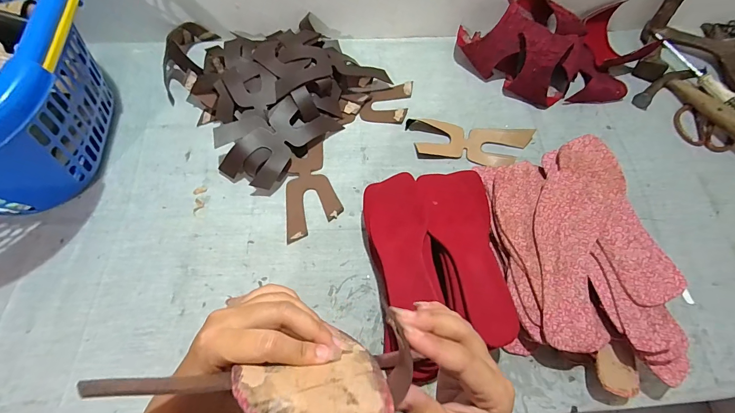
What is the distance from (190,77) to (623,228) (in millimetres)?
700

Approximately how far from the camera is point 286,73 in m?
0.60

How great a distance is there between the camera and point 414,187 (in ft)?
1.63

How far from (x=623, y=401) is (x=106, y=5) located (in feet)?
3.33

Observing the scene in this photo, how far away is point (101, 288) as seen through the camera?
499mm

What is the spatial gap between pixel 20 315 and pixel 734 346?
3.180 ft

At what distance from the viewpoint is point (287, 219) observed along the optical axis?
54.9cm

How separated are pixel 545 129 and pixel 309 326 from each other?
1.897ft

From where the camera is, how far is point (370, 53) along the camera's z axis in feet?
2.27

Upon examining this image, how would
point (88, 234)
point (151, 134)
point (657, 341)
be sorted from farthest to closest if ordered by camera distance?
point (151, 134), point (88, 234), point (657, 341)

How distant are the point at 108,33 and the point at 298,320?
0.74 m

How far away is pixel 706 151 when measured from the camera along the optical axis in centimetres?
59.6

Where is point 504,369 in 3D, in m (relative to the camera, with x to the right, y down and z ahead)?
(0.182, 0.215, 0.466)

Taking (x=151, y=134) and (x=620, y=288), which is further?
(x=151, y=134)

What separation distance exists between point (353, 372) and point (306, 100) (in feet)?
1.56

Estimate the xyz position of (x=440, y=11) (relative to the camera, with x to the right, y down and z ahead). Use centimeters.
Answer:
(14.1, -37.4, 67.0)

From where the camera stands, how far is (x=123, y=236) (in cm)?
53.5

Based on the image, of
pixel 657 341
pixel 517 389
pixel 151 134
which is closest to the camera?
pixel 657 341

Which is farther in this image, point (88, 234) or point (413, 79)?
point (413, 79)

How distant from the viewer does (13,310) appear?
49.0 cm

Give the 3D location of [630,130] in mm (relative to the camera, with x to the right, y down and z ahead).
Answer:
(479, -139, 625)

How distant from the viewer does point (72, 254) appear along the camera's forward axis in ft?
1.72

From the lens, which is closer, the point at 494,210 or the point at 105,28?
the point at 494,210
